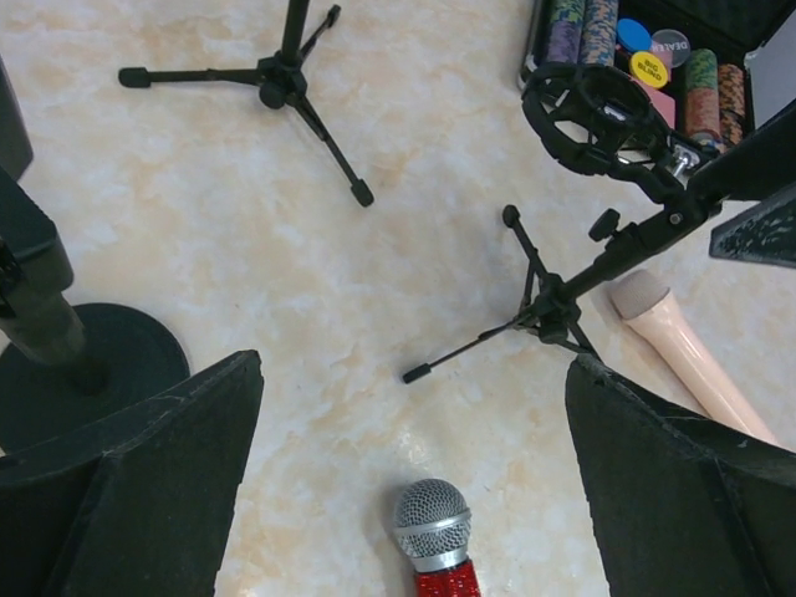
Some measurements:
<question>Is the clip stand @ (276, 75) at a distance of less than 30 inches from the tips of the gripper fingers? True or false?</question>
<answer>True</answer>
<question>would 2 inches of forward travel leave the gripper short of the glittery red microphone @ (433, 519)
True or false?</question>
<answer>False</answer>
